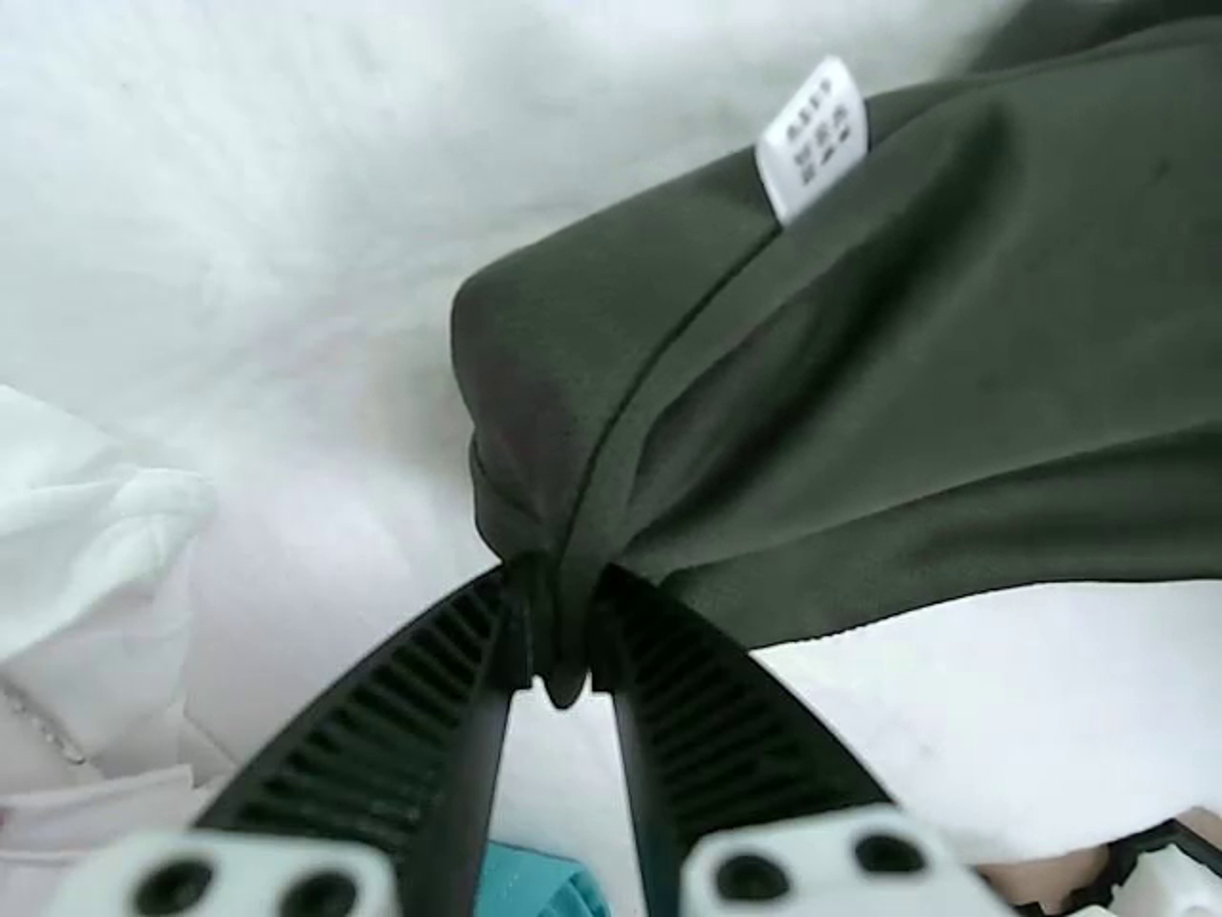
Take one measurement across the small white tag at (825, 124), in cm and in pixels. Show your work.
Actual size ≈ 1.9 cm
Edges: (764, 180), (860, 93)
Size in pixels = sqrt((860 - 764)^2 + (180 - 93)^2) = 130 px
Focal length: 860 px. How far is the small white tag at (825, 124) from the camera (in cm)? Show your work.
Distance = focal length * actual size / size in pixels = 860 * 1.9 / 130 = 12.6 cm
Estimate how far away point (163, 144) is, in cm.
14.3
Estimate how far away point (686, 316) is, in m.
0.136
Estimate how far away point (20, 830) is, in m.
0.146
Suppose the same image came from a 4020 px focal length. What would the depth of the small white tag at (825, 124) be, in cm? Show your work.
Distance = focal length * actual size / size in pixels = 4020 * 1.9 / 130 = 58.8 cm
